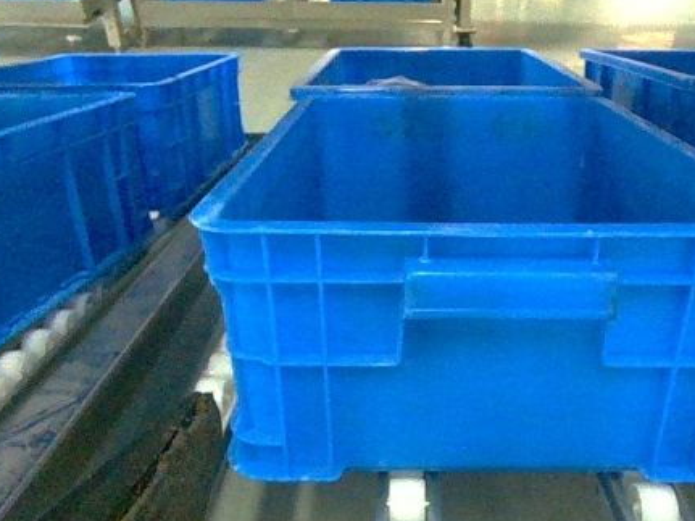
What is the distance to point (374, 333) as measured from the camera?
0.335 metres

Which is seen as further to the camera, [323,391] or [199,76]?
[199,76]

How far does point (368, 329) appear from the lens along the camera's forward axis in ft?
1.095

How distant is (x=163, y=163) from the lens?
82.2 centimetres

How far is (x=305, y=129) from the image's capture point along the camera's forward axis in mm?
639

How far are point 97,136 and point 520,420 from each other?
0.513 metres

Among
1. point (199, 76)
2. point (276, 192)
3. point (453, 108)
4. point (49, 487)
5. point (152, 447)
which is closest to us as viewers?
point (152, 447)

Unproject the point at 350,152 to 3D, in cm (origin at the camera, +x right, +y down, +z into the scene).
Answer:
(0.5, -12.2, 73.7)

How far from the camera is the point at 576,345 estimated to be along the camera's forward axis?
33.0 cm

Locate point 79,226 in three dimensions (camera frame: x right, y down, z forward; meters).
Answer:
(-0.255, -0.032, 0.647)

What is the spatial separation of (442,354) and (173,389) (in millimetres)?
266

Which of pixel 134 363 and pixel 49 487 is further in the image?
pixel 134 363

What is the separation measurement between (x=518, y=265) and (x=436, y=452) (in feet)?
0.423

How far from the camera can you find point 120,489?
0.079m

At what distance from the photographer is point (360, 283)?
0.317 meters

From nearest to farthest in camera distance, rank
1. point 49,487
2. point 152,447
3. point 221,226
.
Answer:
point 152,447
point 221,226
point 49,487

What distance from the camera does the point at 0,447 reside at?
0.404 m

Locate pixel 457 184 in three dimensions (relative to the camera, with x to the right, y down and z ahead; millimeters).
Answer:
(127, -87, 738)

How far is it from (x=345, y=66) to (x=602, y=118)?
492 millimetres

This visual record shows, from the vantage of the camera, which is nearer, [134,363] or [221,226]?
[221,226]

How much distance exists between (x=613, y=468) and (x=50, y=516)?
360 millimetres

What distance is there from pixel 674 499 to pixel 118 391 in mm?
383

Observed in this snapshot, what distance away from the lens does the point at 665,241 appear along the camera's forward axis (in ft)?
0.991
